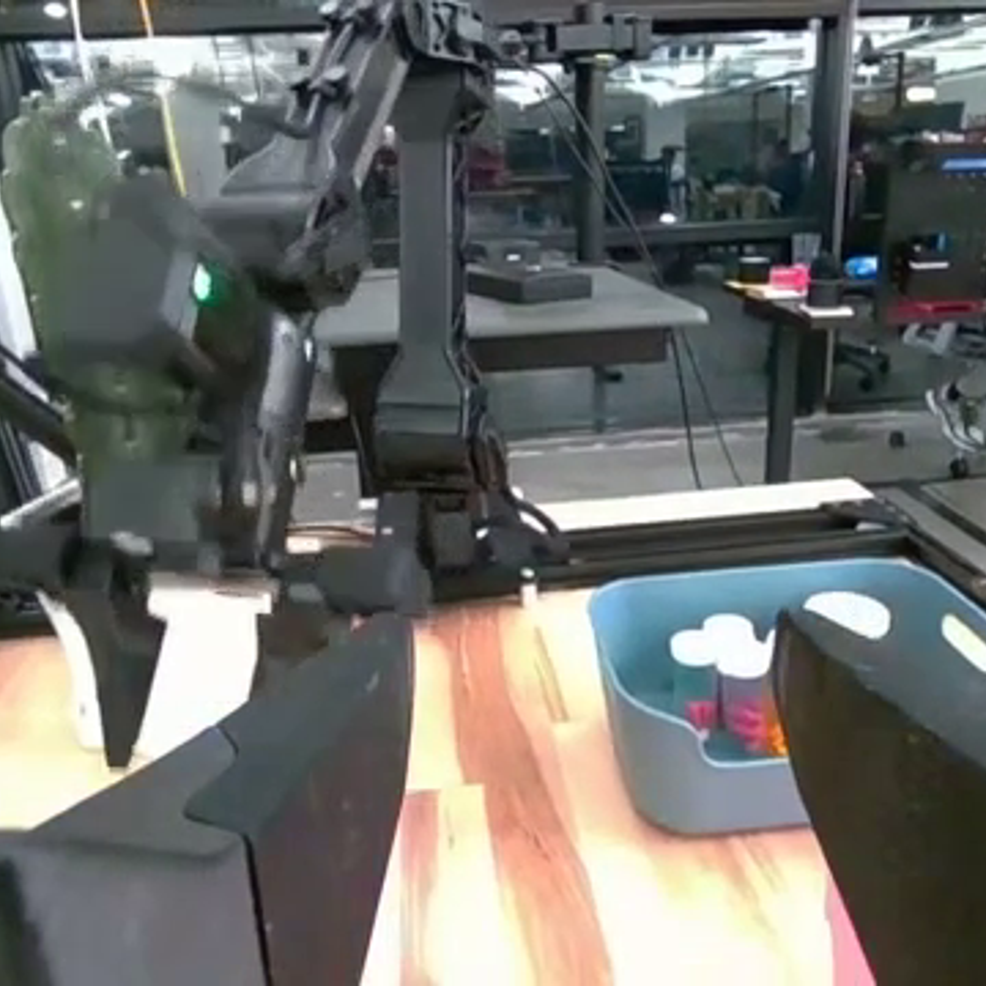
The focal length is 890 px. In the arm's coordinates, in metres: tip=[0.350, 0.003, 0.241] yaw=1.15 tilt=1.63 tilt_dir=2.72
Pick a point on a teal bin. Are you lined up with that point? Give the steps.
Teal bin: at (718, 790)
Where the gripper would land, going straight down: below the image
Gap right in the image ~ 0.072 m
Gap up in the image ~ 0.255 m
Image right, in the arm's axes = (cos(yaw), sin(yaw)) = (cos(1.15), sin(1.15)) = (0.408, 0.913)
Image up, in the arm's axes = (-sin(yaw), cos(yaw)) = (-0.913, 0.408)
Move = gap right * image right + gap up * image up = 0.072 * (0.408, 0.913) + 0.255 * (-0.913, 0.408) = (-0.203, 0.170) m
Goal = tip + move = (0.350, 0.003) + (-0.203, 0.170) = (0.147, 0.173) m
Length of the move = sqrt((-0.203)**2 + 0.170**2) = 0.265 m
Lined up (within 0.02 m)? 0.265 >= 0.02, so no
